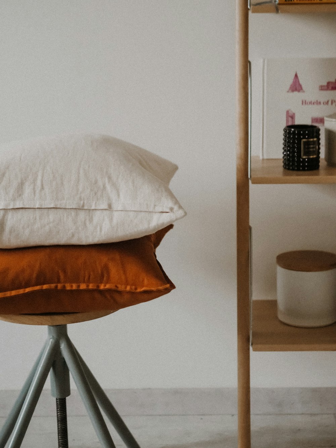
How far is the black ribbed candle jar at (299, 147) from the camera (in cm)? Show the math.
Edges: (301, 124), (301, 170)
Physical size ~ 9.2 cm
Size in the image = 170 - 124 = 46 px
Focal length ~ 980 px
Distance = focal length * physical size / size in the image = 980 * 9.2 / 46 = 196.0 cm
